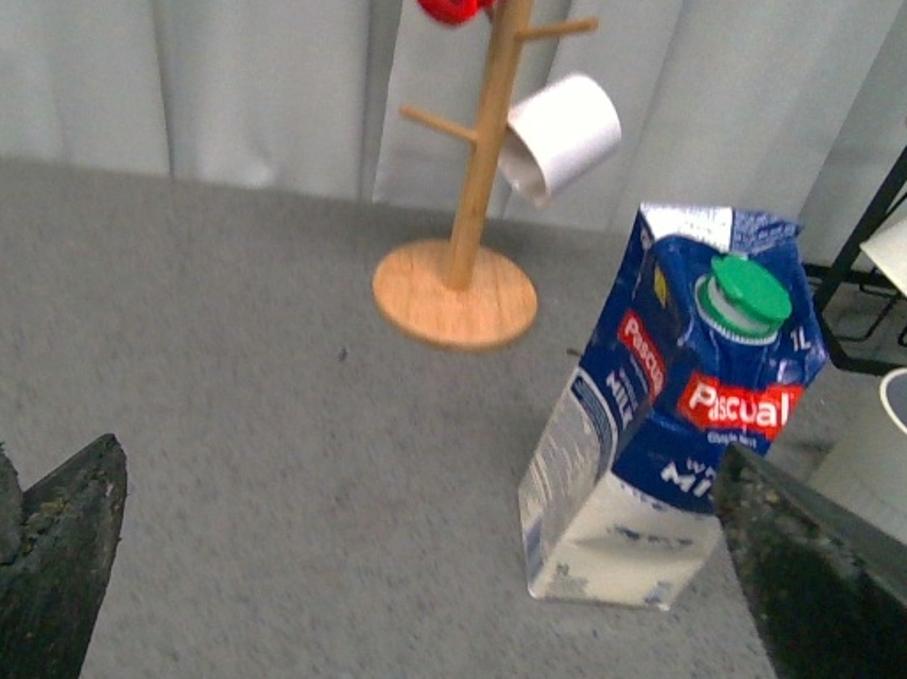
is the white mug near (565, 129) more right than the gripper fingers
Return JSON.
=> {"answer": true}
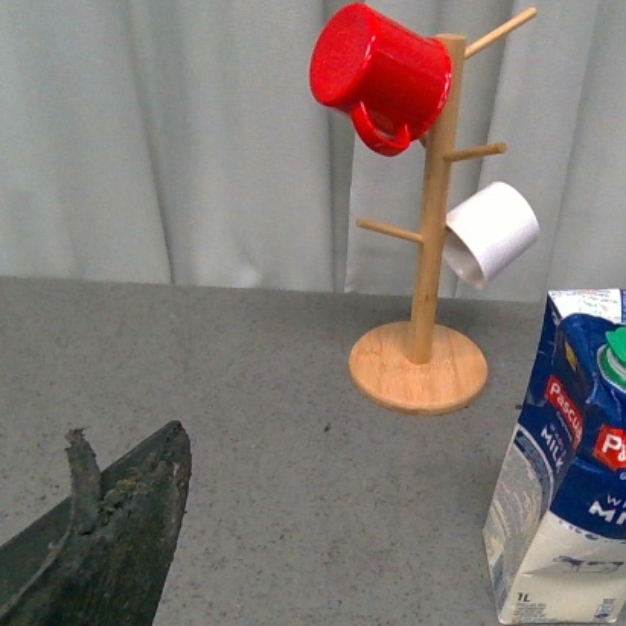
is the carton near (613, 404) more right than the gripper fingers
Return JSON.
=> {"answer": true}
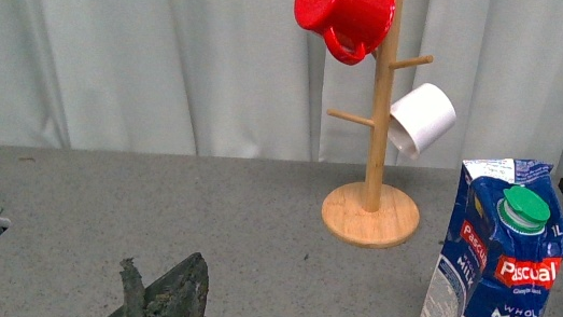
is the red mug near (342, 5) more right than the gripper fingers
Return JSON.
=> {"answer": false}
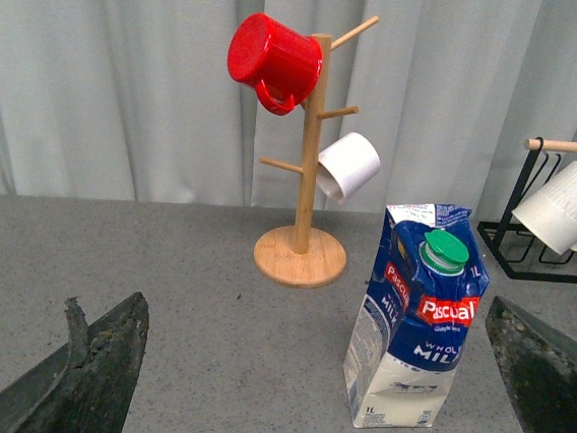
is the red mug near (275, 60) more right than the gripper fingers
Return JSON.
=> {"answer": false}
